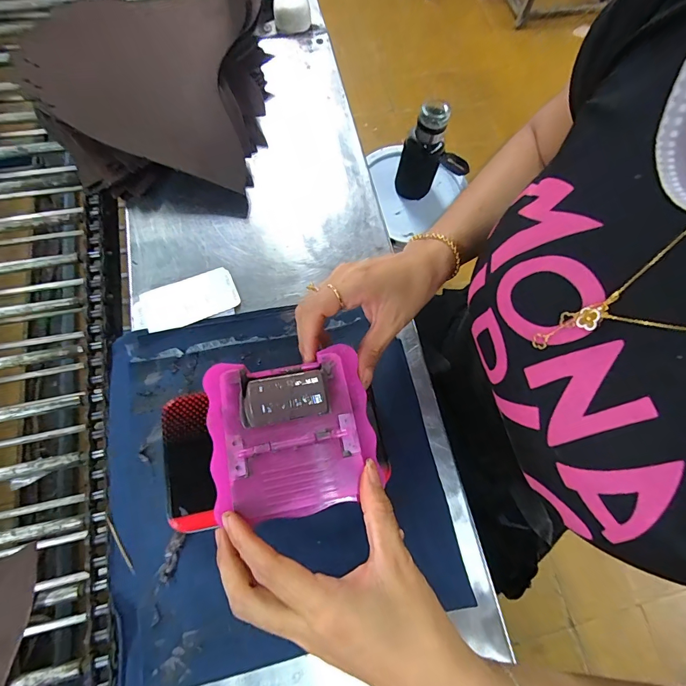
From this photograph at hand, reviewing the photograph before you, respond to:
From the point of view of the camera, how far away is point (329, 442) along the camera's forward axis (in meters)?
0.259

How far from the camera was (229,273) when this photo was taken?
437 mm

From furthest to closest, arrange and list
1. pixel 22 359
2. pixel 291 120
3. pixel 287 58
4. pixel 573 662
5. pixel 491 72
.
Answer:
pixel 491 72
pixel 573 662
pixel 291 120
pixel 287 58
pixel 22 359

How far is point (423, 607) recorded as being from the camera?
0.215m

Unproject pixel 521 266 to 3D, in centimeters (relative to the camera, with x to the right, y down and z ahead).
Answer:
(11.0, -4.7, 24.2)

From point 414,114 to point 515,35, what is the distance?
0.691 m

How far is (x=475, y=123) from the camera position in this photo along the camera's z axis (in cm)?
163.3

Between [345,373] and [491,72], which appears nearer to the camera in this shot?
[345,373]

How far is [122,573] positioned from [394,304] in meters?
0.322

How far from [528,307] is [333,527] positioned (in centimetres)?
17.8

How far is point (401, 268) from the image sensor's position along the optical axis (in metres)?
0.303

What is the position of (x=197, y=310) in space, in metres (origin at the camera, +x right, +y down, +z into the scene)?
(-0.155, -0.034, 0.419)

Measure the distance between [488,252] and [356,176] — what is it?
286 mm

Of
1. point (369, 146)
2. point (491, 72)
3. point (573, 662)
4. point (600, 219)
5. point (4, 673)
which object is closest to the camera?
point (600, 219)

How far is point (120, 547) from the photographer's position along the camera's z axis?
34.2 centimetres

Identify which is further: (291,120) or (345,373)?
(291,120)

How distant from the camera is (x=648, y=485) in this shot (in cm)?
19.2

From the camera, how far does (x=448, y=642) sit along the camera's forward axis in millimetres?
209

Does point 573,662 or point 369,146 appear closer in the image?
point 573,662

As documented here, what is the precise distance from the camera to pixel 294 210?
2.327ft

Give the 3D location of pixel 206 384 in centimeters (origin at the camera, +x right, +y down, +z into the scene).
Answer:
(-9.3, 2.8, 27.0)

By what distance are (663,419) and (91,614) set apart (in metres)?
0.445

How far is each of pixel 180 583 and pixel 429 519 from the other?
0.718 ft
